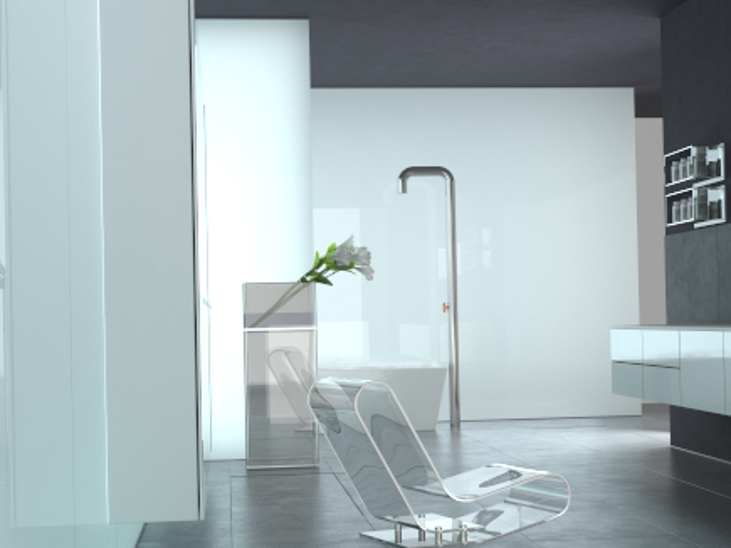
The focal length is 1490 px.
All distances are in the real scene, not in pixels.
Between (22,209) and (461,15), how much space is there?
9.52 meters

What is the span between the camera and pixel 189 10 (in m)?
6.39

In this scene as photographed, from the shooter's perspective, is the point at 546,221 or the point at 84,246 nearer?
the point at 84,246

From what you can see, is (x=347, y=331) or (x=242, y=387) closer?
(x=242, y=387)

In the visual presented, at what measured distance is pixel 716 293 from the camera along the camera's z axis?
11.7m

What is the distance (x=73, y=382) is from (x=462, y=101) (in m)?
12.3

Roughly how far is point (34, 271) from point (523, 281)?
13.2m

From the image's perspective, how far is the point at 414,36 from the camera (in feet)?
45.3

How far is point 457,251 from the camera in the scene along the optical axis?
1682 cm

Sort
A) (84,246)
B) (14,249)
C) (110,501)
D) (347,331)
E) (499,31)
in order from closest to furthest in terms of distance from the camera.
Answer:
(14,249)
(84,246)
(110,501)
(499,31)
(347,331)

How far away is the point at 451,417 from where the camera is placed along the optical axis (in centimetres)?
1601

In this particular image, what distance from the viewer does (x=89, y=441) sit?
549 cm

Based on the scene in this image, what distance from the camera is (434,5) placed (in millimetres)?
12475

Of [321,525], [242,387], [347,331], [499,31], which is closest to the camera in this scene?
[321,525]

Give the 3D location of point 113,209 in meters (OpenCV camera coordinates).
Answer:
(-1.05, -0.27, 6.26)

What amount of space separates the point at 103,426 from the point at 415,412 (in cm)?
960

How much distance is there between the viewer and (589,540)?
776cm

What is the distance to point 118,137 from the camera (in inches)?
247

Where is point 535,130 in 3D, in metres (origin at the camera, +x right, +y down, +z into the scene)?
(1.94, -1.64, 16.95)

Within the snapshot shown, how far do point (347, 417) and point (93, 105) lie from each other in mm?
2422

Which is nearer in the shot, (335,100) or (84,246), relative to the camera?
(84,246)

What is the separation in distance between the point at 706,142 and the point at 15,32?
29.5ft

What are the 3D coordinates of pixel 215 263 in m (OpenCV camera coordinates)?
(-1.27, -0.09, 12.74)
